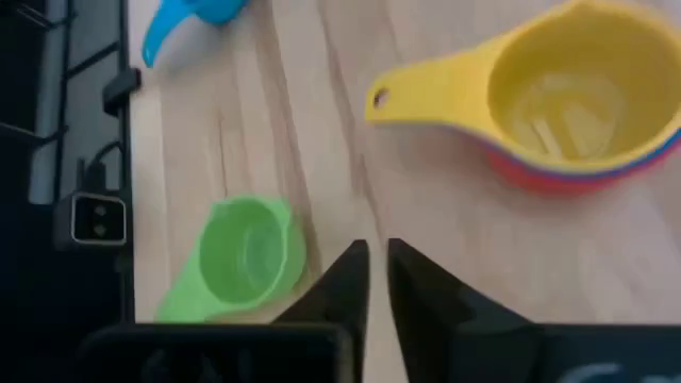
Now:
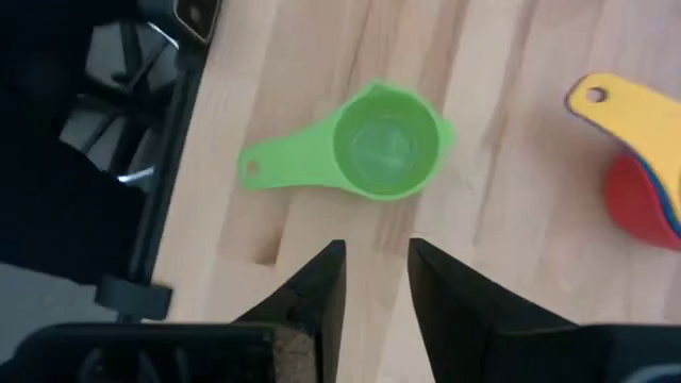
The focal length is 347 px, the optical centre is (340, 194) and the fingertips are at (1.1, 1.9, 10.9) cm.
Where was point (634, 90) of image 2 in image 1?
[407, 73]
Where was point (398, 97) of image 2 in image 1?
[239, 205]
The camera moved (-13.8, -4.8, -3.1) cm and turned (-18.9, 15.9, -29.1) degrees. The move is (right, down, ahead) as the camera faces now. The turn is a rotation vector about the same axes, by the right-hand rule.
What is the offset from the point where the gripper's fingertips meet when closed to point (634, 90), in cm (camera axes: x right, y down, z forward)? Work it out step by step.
Same point in image 1: (407, 73)
Lens distortion: small
Corrected for the turn = (407, 73) rotated by (18.9, -15.9, 29.1) degrees = (404, -31)
Disparity in x = 404 - 634 = -230 px
Pixels from centre = 404 - 340 = 64 px
Depth = (focal length · move right - pixels from centre · move ahead) / disparity = (347 · (-13.8) - 64 · (-3.1)) / (-230) = (-4788.6 - (-198.4)) / (-230) = -4590.2 / (-230) = 20.0 cm
Right of the camera ≈ 17.2 cm
Down from the camera ≈ -6.1 cm
From the fingertips = (right, down, depth) - fingertips = (17.2, -6.1, 20.0) - (1.1, 1.9, 10.9) = (16.1, -8.0, 9.1) cm
Between the fingers? no
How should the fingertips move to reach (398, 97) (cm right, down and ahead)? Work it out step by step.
Same point in image 1: (239, 205)
Lens distortion: small
Corrected for the turn = (239, 205) rotated by (18.9, -15.9, 29.1) degrees = (155, -6)
Disparity in x = 155 - 398 = -243 px
Pixels from centre = 155 - 340 = -185 px
Depth = (focal length · move right - pixels from centre · move ahead) / disparity = (347 · (-13.8) - (-185) · (-3.1)) / (-243) = (-4788.6 - 573.5) / (-243) = -5362.1 / (-243) = 22.1 cm
Right of the camera = (x - centre x) · depth / focal length = (398 - 340) · 22.1 / 347 = 3.7 cm
Down from the camera = (y - centre y) · depth / focal length = (97 - 194) · 22.1 / 347 = -6.2 cm
From the fingertips = (right, down, depth) - fingertips = (3.7, -6.2, 22.1) - (1.1, 1.9, 10.9) = (2.6, -8.1, 11.2) cm
Between the fingers? no
